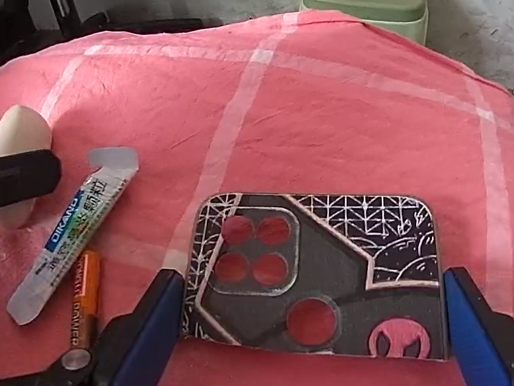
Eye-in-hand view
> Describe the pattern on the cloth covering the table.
The cloth has pale stripes that cross each other on a pinkish-red background.
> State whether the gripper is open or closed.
The gripper is open, with its fingers spread on either side of the dark patterned case.
> The black patterned phone case at x=315, y=273 is how far from the orange battery at x=84, y=300? I need it in m. Tell me briefly.
About 0.076m apart.
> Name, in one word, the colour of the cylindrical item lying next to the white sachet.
Orange
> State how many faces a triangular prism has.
A triangular prism has five faces.
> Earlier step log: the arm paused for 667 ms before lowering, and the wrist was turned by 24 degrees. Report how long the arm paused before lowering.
The arm paused for 667 ms before lowering.
